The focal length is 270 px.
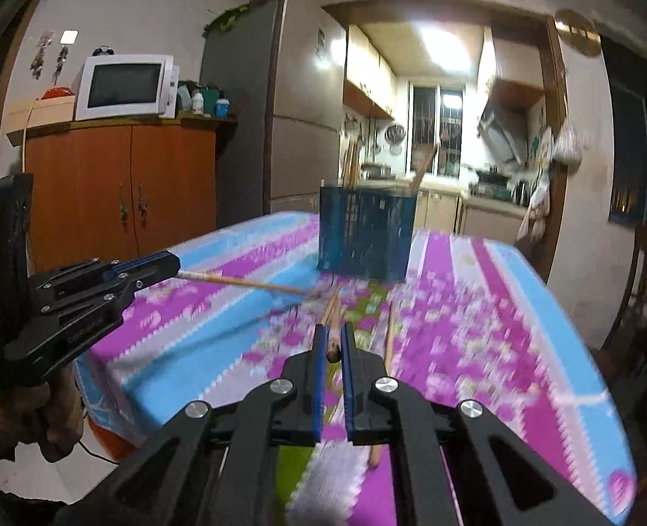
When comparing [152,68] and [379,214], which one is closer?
[379,214]

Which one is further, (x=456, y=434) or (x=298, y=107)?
(x=298, y=107)

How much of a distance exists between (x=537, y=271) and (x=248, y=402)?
179.1 centimetres

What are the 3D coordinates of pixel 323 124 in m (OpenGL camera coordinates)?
(-0.007, 0.697, -1.251)

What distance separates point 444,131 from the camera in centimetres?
310.4

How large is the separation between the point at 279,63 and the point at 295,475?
1.228m

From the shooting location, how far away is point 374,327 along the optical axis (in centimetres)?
29.6

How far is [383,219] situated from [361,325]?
15.5 centimetres

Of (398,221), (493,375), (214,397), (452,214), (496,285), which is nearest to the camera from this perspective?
(214,397)

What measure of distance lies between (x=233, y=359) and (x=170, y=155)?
95.0 centimetres

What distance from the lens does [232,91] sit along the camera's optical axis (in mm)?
1053

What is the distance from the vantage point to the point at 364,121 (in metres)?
3.210

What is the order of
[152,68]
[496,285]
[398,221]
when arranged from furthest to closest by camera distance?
1. [152,68]
2. [496,285]
3. [398,221]

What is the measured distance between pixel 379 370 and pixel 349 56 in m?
2.399

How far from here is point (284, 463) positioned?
140 millimetres

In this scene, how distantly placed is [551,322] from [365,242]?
0.310 metres

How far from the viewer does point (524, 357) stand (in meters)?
0.228

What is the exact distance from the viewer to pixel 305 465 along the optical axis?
13.9 cm

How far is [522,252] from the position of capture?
4.723ft

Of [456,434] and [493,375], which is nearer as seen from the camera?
[456,434]

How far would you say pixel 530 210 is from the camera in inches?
48.20

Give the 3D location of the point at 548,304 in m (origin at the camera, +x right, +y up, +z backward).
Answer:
(0.371, -0.067, -0.335)

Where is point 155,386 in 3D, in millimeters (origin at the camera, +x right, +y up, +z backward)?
(-148, -107, -188)
